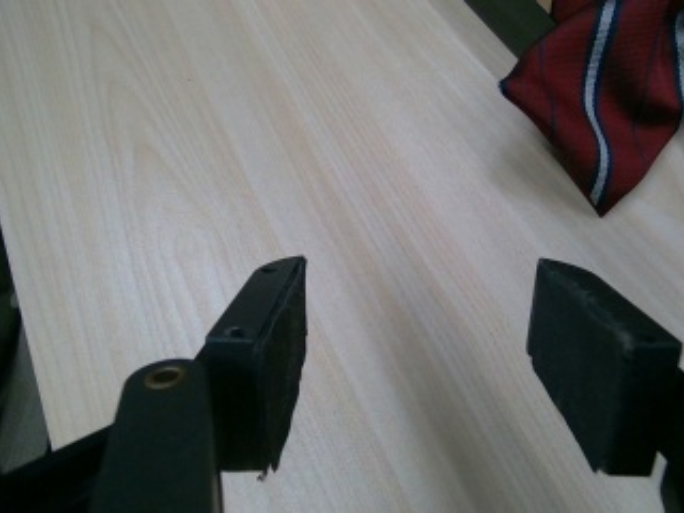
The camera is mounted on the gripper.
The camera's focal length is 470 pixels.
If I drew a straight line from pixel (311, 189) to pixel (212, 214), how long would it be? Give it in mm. 42 millimeters
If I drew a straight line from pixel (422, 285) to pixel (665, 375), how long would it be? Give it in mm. 105 millimeters
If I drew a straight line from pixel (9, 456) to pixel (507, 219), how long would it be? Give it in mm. 277 millimeters
